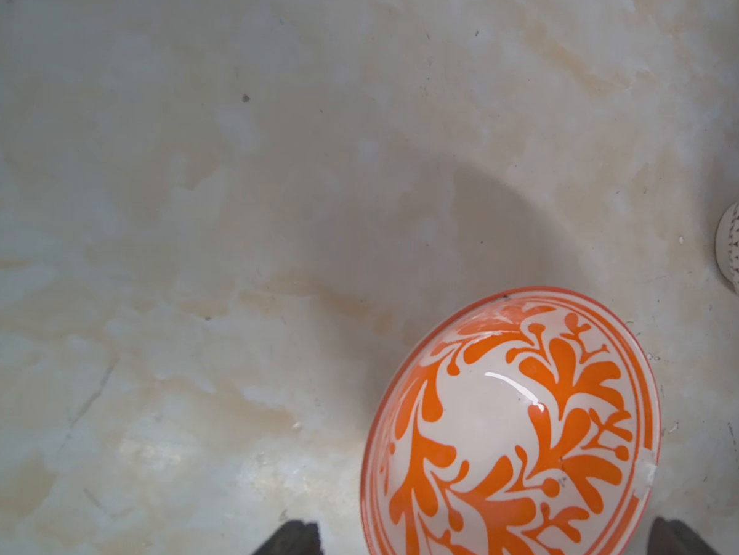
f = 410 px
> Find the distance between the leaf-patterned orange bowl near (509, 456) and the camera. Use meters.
approx. 0.174 meters
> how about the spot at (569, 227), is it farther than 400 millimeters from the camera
no
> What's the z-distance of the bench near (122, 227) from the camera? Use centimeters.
approx. 16.3 centimeters
